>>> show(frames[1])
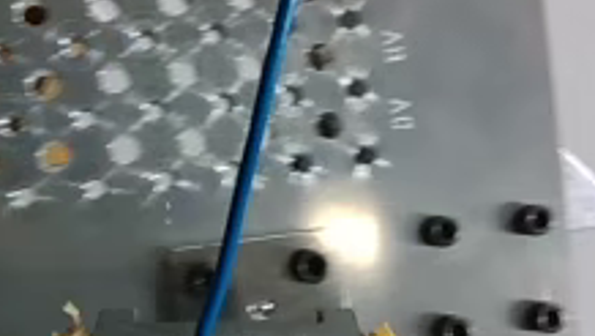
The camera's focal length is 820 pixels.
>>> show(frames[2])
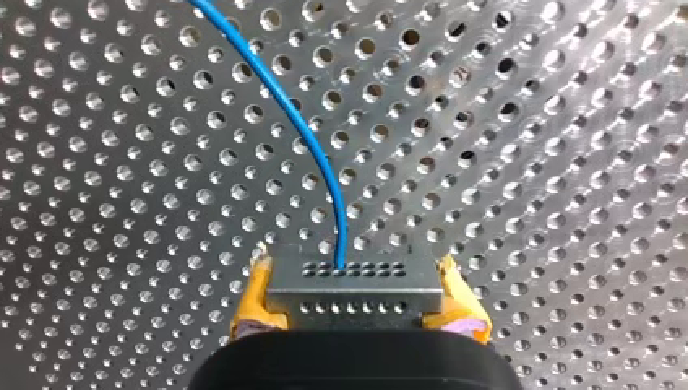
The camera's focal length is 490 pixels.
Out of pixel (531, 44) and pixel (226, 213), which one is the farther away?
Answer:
pixel (226, 213)
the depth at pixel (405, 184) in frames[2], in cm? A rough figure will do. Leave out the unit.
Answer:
25
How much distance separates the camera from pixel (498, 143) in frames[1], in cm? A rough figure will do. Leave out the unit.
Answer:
26
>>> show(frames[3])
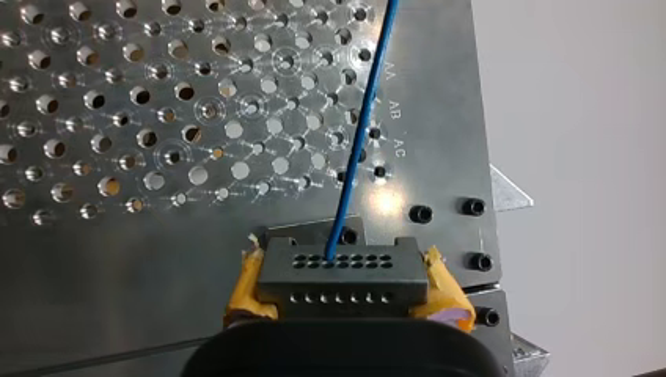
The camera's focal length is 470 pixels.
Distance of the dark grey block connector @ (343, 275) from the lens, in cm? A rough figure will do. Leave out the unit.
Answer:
11
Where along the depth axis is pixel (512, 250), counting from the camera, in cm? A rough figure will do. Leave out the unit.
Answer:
28
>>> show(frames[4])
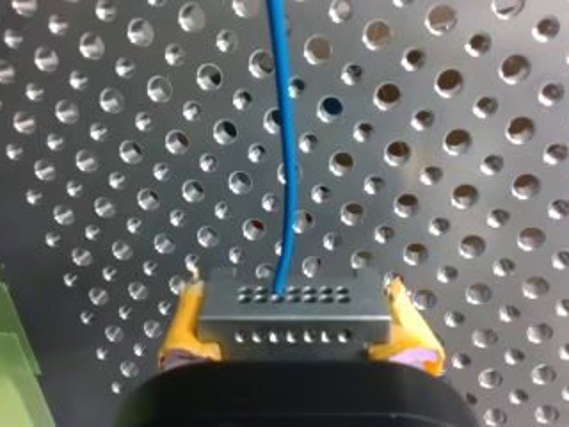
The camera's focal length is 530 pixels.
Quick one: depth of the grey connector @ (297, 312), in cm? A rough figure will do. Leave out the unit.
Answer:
12
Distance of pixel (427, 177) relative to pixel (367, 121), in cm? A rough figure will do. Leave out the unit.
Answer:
3
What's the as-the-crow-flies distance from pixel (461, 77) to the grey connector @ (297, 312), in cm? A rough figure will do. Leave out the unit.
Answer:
11
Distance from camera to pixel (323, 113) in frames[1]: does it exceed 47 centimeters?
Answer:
no
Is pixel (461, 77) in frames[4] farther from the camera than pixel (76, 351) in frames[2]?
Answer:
no
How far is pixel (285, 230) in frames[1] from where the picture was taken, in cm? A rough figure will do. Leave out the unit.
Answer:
24
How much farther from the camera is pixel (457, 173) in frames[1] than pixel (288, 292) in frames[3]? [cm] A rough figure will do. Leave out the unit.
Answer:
14
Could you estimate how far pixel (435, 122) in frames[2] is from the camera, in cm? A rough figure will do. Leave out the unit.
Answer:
23
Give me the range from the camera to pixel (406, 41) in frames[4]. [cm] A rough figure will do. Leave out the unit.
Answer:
18
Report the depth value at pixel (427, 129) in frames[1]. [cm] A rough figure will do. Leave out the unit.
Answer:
25
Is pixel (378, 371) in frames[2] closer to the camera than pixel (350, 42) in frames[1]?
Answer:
yes
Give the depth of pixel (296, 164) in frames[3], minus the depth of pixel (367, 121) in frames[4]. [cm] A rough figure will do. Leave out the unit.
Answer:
5
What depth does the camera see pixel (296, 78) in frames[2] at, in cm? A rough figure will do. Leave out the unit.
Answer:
23
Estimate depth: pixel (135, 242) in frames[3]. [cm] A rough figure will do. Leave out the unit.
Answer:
22
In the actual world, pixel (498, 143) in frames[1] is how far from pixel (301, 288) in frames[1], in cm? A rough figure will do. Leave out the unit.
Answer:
8
